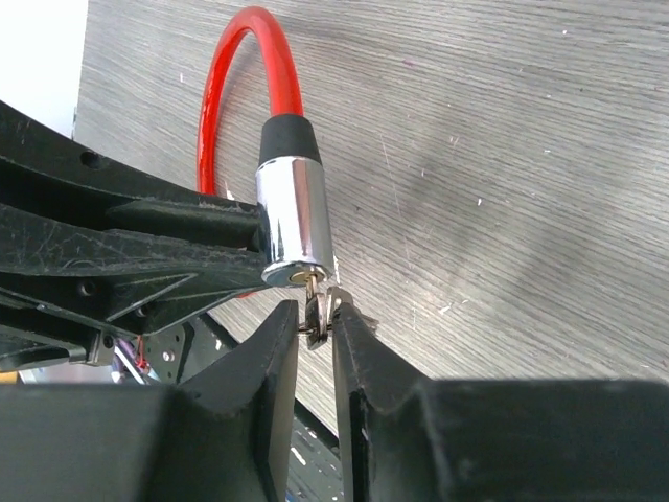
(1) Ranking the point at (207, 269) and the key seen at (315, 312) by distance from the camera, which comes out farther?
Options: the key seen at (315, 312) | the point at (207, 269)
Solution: the point at (207, 269)
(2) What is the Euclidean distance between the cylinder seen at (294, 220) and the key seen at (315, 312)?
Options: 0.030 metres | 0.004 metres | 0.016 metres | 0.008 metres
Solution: 0.030 metres
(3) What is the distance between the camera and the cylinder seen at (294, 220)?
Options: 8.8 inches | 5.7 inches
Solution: 5.7 inches
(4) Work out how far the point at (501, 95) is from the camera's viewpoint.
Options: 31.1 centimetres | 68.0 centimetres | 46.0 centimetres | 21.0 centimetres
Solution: 21.0 centimetres
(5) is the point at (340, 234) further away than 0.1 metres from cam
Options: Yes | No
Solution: Yes
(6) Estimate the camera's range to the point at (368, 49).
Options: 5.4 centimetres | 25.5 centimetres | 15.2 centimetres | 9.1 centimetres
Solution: 25.5 centimetres
